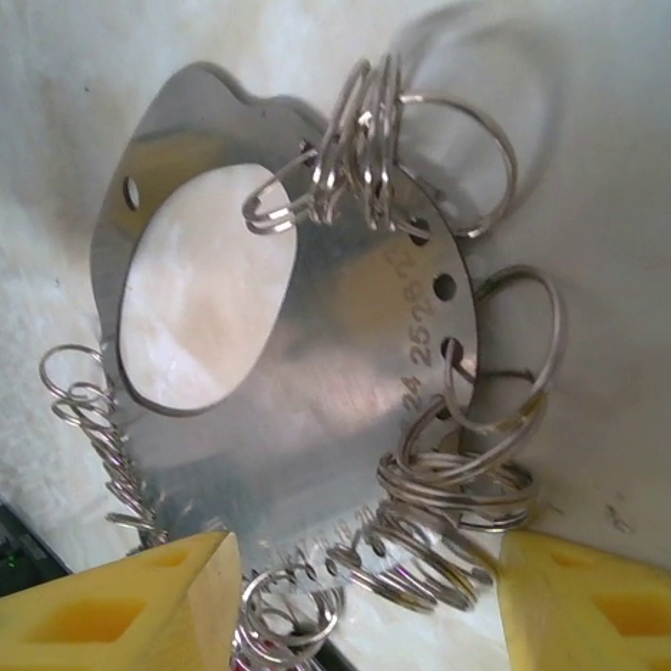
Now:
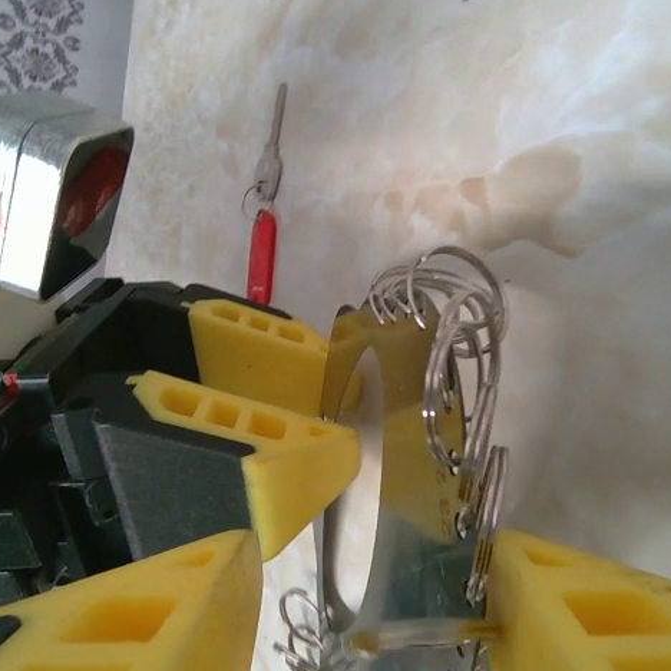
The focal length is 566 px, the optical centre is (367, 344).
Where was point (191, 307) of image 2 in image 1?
out of view
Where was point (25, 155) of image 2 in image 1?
out of view
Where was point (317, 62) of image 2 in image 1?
out of view
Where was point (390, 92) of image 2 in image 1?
out of view
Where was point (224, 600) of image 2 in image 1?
on the gripper
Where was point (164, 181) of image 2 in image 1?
out of view
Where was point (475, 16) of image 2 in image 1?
out of view
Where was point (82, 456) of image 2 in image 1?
out of view
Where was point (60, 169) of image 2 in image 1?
out of view
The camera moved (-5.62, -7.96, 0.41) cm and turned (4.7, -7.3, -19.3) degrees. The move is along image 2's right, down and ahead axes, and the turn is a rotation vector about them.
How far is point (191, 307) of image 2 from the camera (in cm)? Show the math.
Same point in image 1: out of view, so can't triangulate
Depth by eye ≈ 18.8 cm
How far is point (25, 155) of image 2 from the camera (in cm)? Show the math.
Same point in image 1: out of view, so can't triangulate
Depth by eye ≈ 12.1 cm
